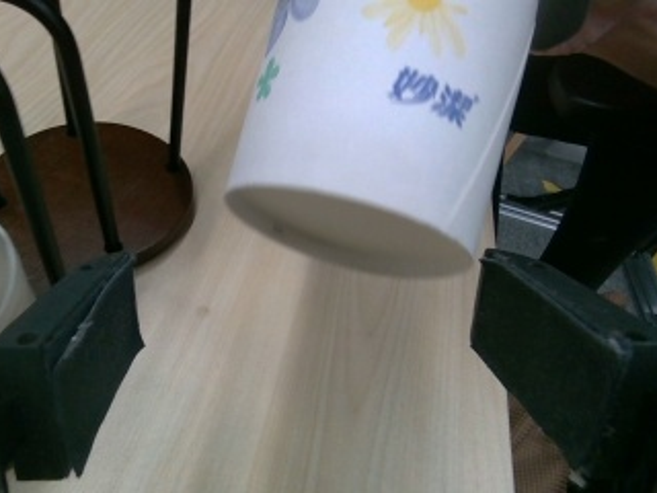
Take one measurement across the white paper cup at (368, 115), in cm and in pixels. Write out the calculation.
True size ≈ 4.8 cm
Edges: (256, 87), (501, 148)
Size in the image = sqrt((501 - 256)^2 + (148 - 87)^2) = 252 px
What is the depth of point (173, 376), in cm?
19.1
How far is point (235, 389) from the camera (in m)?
0.192
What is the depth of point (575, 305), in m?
0.072
